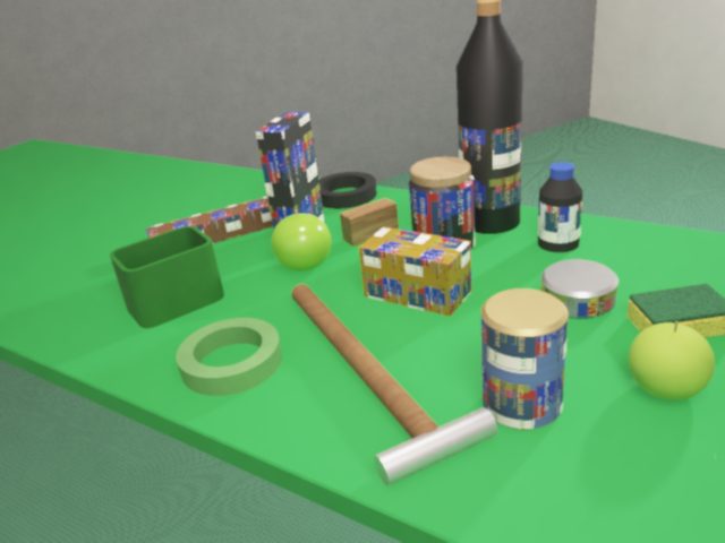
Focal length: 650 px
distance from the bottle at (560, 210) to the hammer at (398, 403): 386 millimetres
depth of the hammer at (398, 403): 608 millimetres
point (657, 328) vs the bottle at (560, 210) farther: the bottle at (560, 210)
